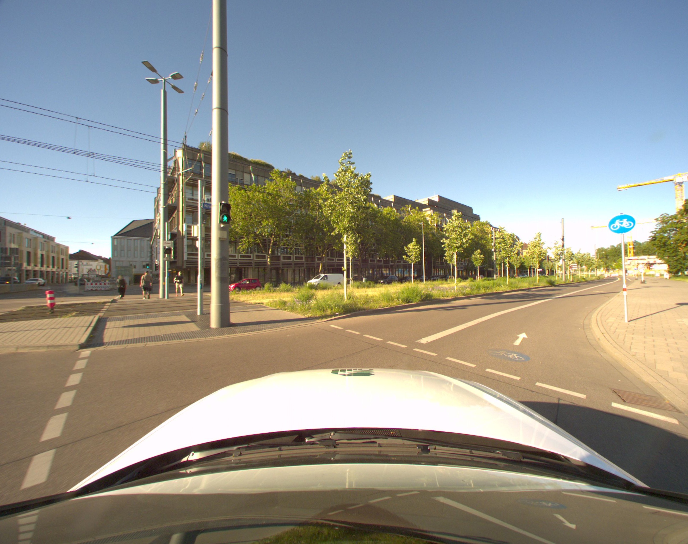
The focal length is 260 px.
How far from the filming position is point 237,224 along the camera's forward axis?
35.0 m

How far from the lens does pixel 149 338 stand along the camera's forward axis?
559cm

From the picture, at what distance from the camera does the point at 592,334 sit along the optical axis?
6560mm

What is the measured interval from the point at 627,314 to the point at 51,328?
1686 cm

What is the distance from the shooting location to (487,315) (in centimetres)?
921

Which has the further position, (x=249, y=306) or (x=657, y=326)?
(x=249, y=306)

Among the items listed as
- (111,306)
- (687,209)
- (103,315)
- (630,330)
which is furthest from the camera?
(687,209)

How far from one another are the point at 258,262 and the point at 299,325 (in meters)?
39.9

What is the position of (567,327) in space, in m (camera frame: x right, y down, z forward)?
(6.19, 1.60, 7.28)

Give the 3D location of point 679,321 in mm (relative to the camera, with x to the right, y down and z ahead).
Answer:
(9461, 1442, 7358)

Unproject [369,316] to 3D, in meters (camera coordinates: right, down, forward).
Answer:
(0.70, 1.56, 8.79)

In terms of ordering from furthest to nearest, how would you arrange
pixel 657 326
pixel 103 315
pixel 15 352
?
pixel 103 315, pixel 657 326, pixel 15 352

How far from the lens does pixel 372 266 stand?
209ft

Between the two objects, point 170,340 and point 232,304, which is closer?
point 170,340

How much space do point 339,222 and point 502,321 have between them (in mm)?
7030

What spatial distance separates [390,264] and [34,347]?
209 ft

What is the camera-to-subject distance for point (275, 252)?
156 feet

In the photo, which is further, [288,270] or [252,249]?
[288,270]

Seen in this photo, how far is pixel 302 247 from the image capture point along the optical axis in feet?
163

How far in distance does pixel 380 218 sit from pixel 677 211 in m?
58.1

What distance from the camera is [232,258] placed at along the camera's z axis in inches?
1625

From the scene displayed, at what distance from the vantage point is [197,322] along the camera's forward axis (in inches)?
289

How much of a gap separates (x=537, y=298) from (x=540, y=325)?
9907 millimetres
